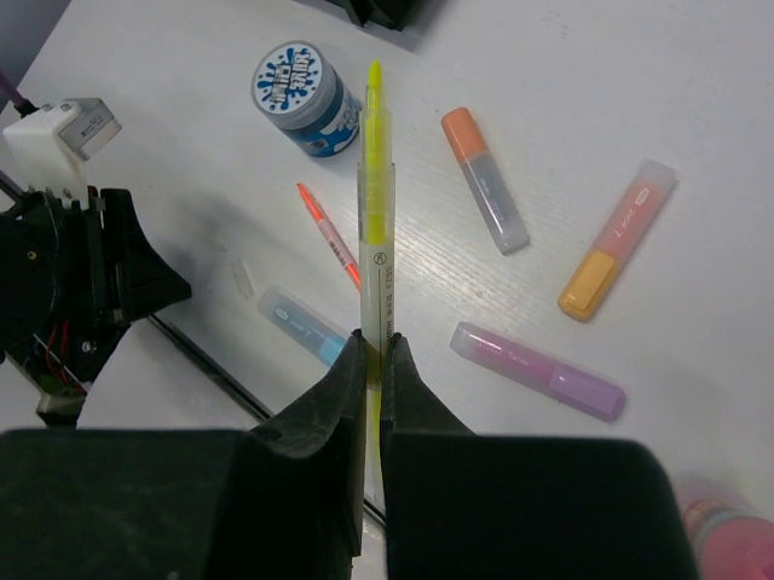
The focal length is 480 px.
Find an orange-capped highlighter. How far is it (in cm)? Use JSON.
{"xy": [635, 212], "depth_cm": 31.8}
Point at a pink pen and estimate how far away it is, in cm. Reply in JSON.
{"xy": [565, 383], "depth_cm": 31.0}
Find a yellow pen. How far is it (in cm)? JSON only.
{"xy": [375, 169], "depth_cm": 12.2}
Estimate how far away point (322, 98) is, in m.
0.352
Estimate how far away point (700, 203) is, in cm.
31.6
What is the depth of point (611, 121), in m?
0.344
